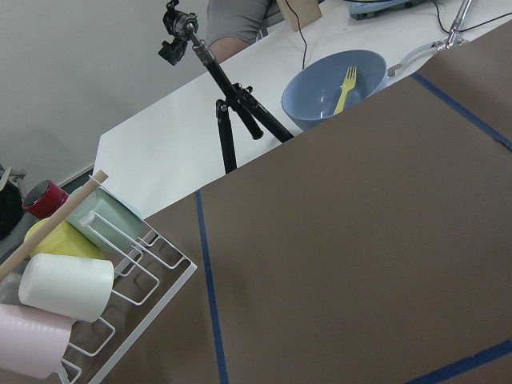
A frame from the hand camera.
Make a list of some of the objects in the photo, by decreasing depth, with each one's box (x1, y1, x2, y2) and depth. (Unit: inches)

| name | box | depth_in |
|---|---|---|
| blue bowl | [282, 50, 387, 130] | 29.2 |
| yellow fork | [334, 66, 357, 114] | 28.6 |
| red cup | [22, 180, 69, 219] | 24.5 |
| white dish rack | [55, 211, 197, 384] | 22.7 |
| black tripod | [158, 0, 293, 174] | 21.2 |
| light green cup | [66, 188, 143, 254] | 19.6 |
| yellow cup | [25, 218, 103, 259] | 17.8 |
| white cup | [19, 254, 114, 322] | 16.4 |
| pink cup | [0, 304, 73, 379] | 15.9 |

